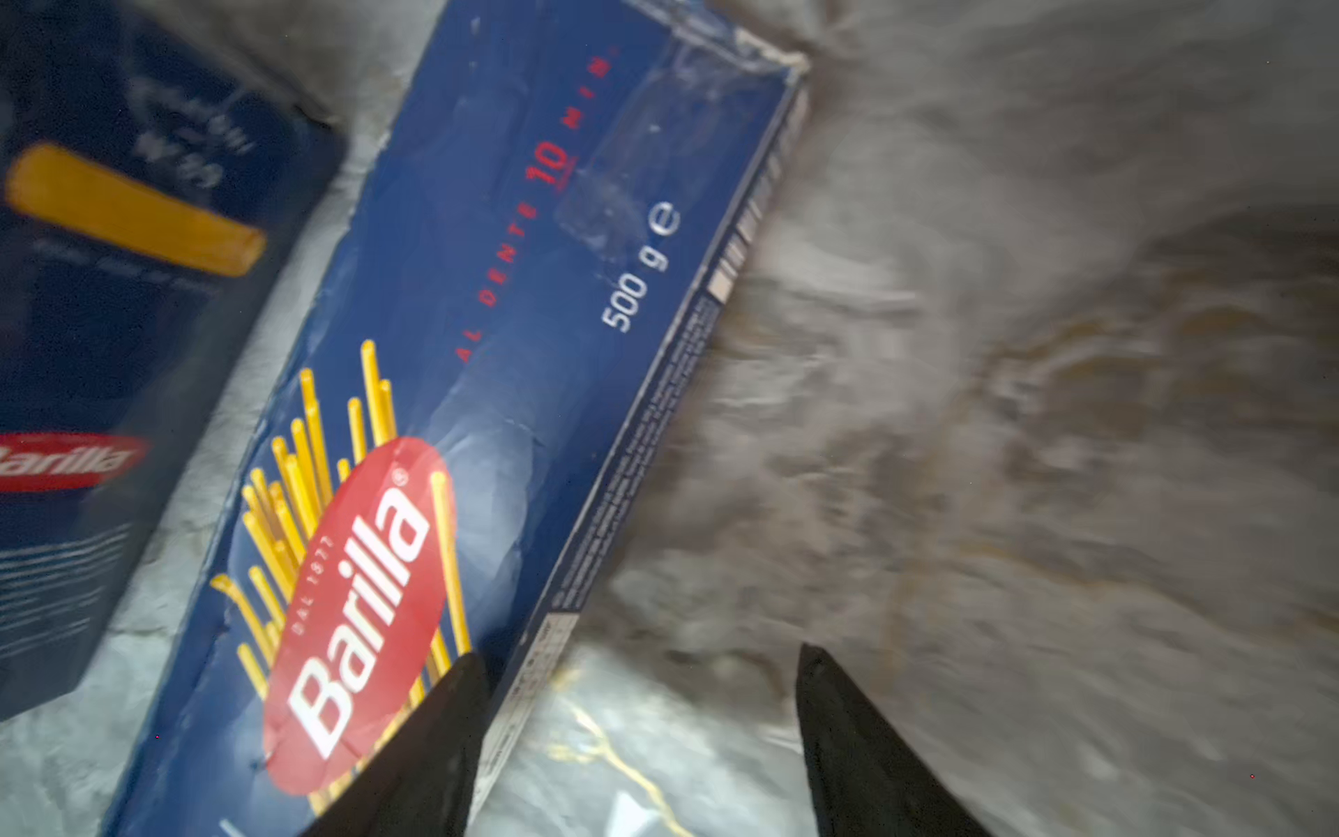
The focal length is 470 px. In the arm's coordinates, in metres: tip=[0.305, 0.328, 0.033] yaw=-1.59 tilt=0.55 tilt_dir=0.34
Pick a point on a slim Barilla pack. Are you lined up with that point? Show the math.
Slim Barilla pack: pixel (169, 164)
Spot straight below the gripper: (664, 636)
Error right in the picture: about -0.104 m
Error up in the picture: about 0.103 m
Picture right, in the arm's axes = (cos(yaw), sin(yaw)) = (cos(-1.59), sin(-1.59)) = (-0.019, -1.000)
Picture up, in the arm's axes = (-sin(yaw), cos(yaw)) = (1.000, -0.019)
Move = error right * picture right + error up * picture up = -0.104 * (-0.019, -1.000) + 0.103 * (1.000, -0.019) = (0.105, 0.102) m
Target = tip + move = (0.305, 0.328) + (0.105, 0.102) = (0.410, 0.430) m
Distance to move = sqrt(0.105^2 + 0.102^2) = 0.146 m
Lined up (within 0.02 m)? 0.146 >= 0.02, so no
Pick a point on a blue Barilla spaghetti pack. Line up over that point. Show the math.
Blue Barilla spaghetti pack: pixel (541, 251)
Spot straight below the gripper: (664, 636)
Error right in the picture: about -0.020 m
Error up in the picture: about 0.082 m
Picture right, in the arm's axes = (cos(yaw), sin(yaw)) = (cos(-1.59), sin(-1.59)) = (-0.019, -1.000)
Picture up, in the arm's axes = (-sin(yaw), cos(yaw)) = (1.000, -0.019)
Move = error right * picture right + error up * picture up = -0.020 * (-0.019, -1.000) + 0.082 * (1.000, -0.019) = (0.082, 0.018) m
Target = tip + move = (0.305, 0.328) + (0.082, 0.018) = (0.387, 0.346) m
Distance to move = sqrt(0.082^2 + 0.018^2) = 0.084 m
Lined up before moving (within 0.02 m)? 0.084 >= 0.02, so no
